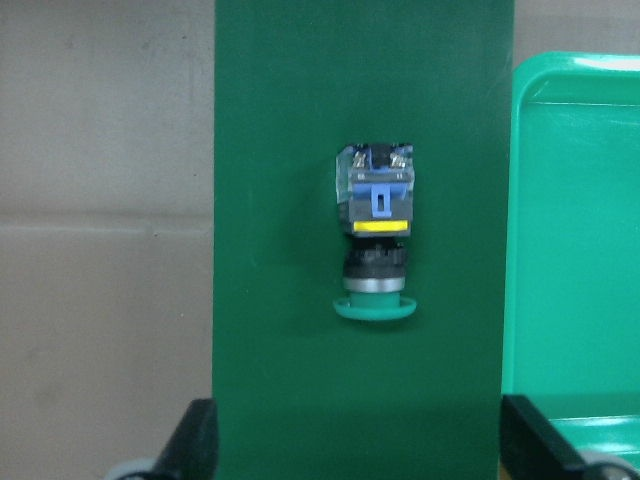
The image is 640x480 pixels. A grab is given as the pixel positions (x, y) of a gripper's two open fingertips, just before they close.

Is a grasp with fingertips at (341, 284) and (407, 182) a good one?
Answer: No

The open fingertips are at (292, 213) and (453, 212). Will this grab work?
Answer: Yes

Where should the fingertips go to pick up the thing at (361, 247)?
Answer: [[319, 233], [428, 229]]

